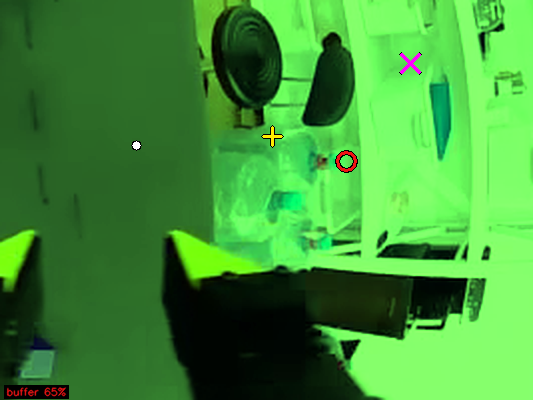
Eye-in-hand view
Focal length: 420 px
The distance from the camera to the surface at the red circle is 1.69 m.
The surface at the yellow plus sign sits 1.40 m from the camera.
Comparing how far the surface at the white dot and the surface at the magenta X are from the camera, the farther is the surface at the magenta X.
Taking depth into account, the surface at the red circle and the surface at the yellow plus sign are 0.43 m apart.
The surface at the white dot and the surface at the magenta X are 1.49 m apart.
